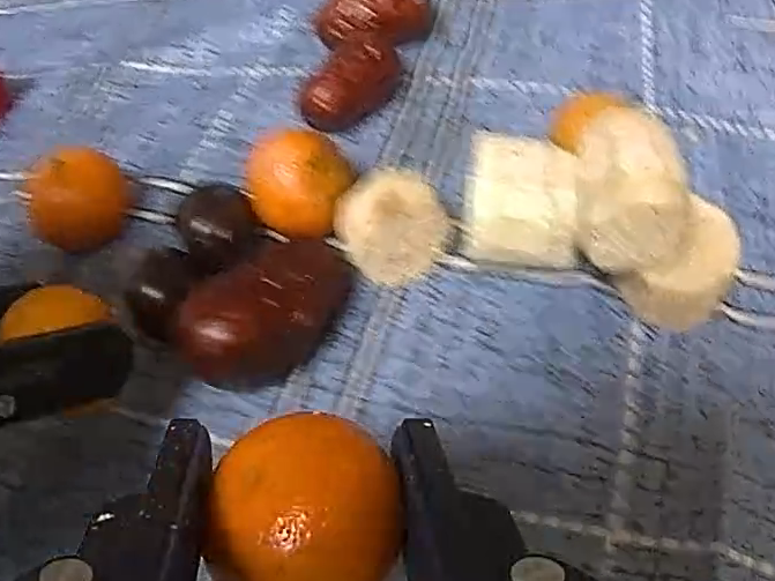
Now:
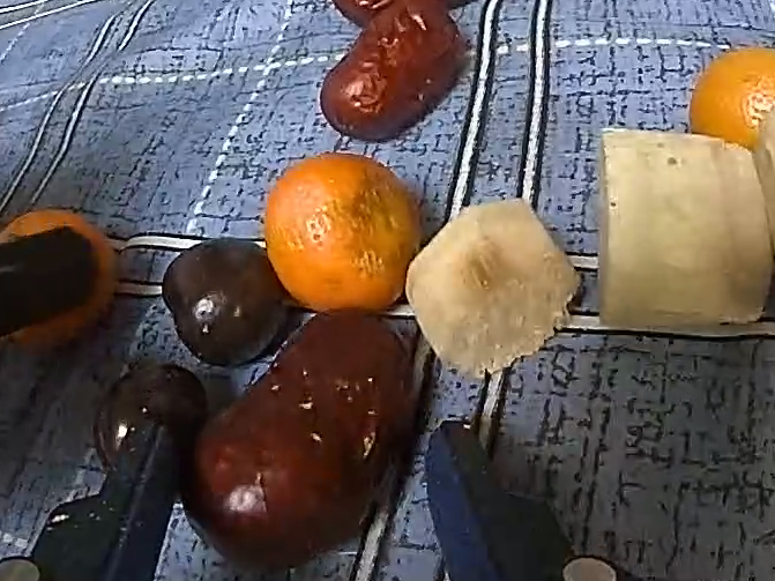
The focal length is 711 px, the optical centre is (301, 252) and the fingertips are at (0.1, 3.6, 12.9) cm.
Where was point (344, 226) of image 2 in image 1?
[301, 173]
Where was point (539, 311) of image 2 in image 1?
[424, 245]
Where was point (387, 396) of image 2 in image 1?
[320, 291]
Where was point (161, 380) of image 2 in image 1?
[161, 269]
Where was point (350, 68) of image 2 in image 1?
[319, 80]
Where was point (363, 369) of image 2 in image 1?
[302, 263]
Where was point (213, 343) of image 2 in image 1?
[202, 248]
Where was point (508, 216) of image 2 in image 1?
[408, 180]
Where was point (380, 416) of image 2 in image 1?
[313, 302]
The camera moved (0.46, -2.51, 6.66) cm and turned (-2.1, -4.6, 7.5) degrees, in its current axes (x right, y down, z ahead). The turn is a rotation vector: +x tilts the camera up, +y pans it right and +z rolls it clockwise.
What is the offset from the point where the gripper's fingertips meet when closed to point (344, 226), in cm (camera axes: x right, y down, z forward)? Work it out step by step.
Same point in image 1: (301, 173)
Lens distortion: small
With the camera's turn undone = (301, 173) rotated by (2.1, 4.6, -7.5) degrees = (346, 143)
Disparity in y = 143 − 226 = -83 px
Pixels from centre = 143 − 252 = -109 px
Depth = (focal length × move down − pixels from centre × move ahead) / disparity = (711 × (-2.51) − (-109) × 6.66) / (-83) = (-1784.61 − (-725.94)) / (-83) = -1058.67 / (-83) = 12.8 cm
Right of the camera = (x − centre x) × depth / focal length = (344 − 301) × 12.8 / 711 = 0.8 cm
Down from the camera = (y − centre y) × depth / focal length = (226 − 252) × 12.8 / 711 = -0.5 cm
Offset = (right, down, depth) − fingertips = (0.8, -0.5, 12.8) − (0.1, 3.6, 12.9) = (0.7, -4.1, -0.1) cm
Is that point where the fingertips would close? no
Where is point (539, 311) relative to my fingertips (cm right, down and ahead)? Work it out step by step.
Same point in image 1: (424, 245)
Lens distortion: small
With the camera's turn undone = (424, 245) rotated by (2.1, 4.6, -7.5) degrees = (480, 199)
Disparity in y = 199 − 311 = -112 px
Pixels from centre = 199 − 252 = -53 px
Depth = (focal length × move down − pixels from centre × move ahead) / disparity = (711 × (-2.51) − (-53) × 6.66) / (-112) = (-1784.61 − (-352.98)) / (-112) = -1431.63 / (-112) = 12.8 cm
Right of the camera ≈ 4.5 cm
Down from the camera ≈ 1.1 cm
Offset = (right, down, depth) − fingertips = (4.5, 1.1, 12.8) − (0.1, 3.6, 12.9) = (4.4, -2.5, -0.1) cm
Is that point where the fingertips would close? no
